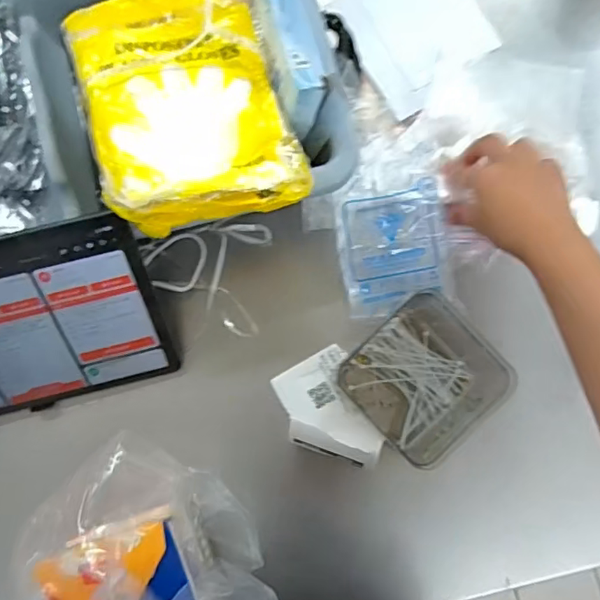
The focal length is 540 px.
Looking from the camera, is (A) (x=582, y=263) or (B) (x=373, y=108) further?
(B) (x=373, y=108)

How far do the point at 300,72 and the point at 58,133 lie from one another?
0.226 metres

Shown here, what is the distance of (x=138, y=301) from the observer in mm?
470

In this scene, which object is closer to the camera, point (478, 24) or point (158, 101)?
point (158, 101)

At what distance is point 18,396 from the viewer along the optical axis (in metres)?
0.490

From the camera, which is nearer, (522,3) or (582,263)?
(582,263)

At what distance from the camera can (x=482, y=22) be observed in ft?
1.908

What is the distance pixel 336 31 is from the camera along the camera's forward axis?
21.69 inches

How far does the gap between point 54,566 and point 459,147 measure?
1.664 ft

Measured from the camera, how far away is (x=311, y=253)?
0.564 meters

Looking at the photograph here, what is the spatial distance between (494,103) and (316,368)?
312 millimetres

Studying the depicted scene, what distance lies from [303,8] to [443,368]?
0.334 m

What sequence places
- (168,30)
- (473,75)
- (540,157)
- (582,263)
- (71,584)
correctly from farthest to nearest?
(473,75) > (540,157) > (168,30) > (582,263) > (71,584)

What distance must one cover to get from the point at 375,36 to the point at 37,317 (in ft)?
1.402

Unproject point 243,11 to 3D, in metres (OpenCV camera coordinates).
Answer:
(-0.046, -0.230, 0.460)

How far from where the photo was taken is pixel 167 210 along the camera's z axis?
1.366ft

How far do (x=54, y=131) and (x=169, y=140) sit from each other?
13.2 cm

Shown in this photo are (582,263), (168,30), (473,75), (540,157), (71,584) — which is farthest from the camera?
(473,75)

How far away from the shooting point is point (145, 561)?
0.364m

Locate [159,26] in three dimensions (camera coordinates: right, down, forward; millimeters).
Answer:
(-114, -219, 459)

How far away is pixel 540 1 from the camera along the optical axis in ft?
2.023

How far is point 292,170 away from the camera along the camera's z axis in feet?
1.414

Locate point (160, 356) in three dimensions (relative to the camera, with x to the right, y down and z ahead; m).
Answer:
(-0.133, 0.055, 0.504)
